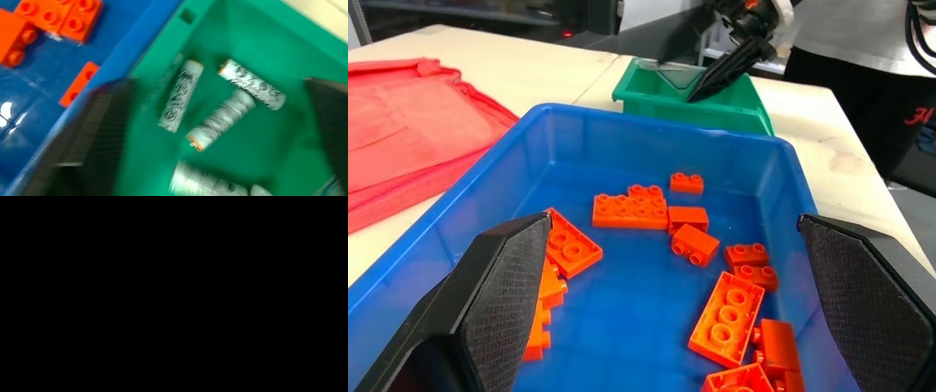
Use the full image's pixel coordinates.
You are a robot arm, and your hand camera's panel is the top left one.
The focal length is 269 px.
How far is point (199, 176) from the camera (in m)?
0.172
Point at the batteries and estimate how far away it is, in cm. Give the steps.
Location: (219, 122)
Edge pixels: (214, 112), (227, 128)
Apparent size = √((227 − 214)² + (128 − 112)²) = 21 px
Real size ≈ 1.4 cm
Depth = focal length × real size ÷ apparent size = 269 × 1.4 ÷ 21 = 17.9 cm
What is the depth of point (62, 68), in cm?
17.2
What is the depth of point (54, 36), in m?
0.176
